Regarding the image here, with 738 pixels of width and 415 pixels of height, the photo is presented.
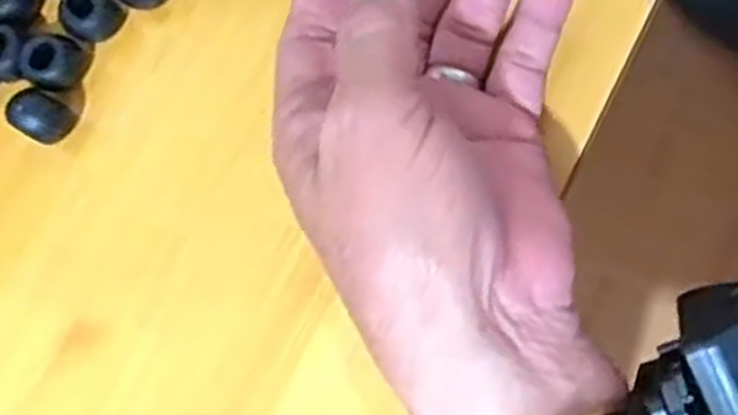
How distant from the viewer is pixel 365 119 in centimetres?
20.7

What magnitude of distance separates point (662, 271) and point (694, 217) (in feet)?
0.176

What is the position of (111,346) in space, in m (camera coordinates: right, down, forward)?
(-0.074, 0.042, 0.292)

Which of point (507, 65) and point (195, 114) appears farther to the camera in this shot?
point (195, 114)

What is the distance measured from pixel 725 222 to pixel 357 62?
56.2 centimetres

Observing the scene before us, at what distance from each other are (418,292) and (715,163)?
56.6 cm

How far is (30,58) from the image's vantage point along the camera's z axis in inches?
11.70

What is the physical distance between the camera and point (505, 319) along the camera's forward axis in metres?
0.209

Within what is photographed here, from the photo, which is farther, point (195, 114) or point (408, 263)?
point (195, 114)

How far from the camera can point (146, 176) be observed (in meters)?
0.300

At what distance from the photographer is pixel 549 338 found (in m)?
0.214

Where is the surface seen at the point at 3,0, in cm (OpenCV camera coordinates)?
(-10.9, -6.4, 30.6)

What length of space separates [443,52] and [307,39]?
39 mm

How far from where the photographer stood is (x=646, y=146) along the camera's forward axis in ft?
2.310

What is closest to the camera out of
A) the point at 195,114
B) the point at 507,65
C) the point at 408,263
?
the point at 408,263

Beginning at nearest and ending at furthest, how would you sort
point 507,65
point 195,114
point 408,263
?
point 408,263 < point 507,65 < point 195,114

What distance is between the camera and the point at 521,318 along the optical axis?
0.694ft

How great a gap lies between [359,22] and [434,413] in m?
0.095

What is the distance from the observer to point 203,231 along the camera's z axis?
0.967 ft

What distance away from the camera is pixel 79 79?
303mm

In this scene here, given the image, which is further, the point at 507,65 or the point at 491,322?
the point at 507,65

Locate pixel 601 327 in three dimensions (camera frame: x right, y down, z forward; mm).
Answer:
(197, 102, 743)

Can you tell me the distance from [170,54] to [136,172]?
39 mm
